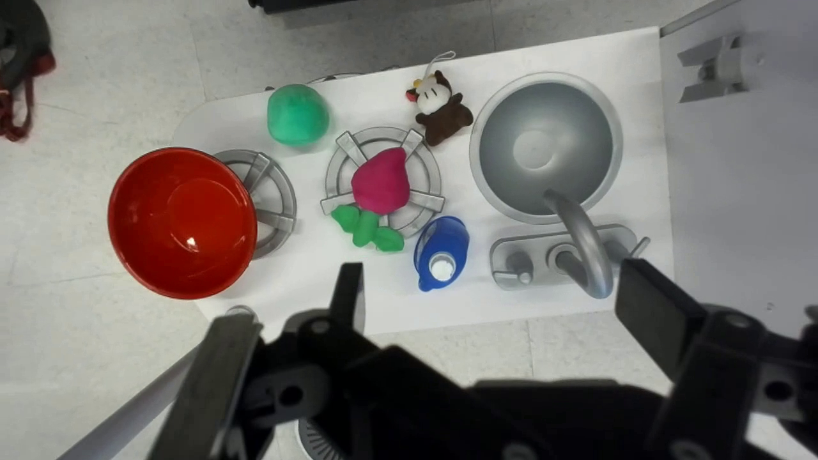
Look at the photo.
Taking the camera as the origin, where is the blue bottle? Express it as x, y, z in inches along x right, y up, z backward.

[1.2, -0.6, -17.6]

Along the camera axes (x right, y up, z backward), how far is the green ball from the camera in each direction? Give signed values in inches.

[-4.6, 5.0, -18.8]

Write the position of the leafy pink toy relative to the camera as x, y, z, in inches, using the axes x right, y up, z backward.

[-1.2, 2.1, -18.6]

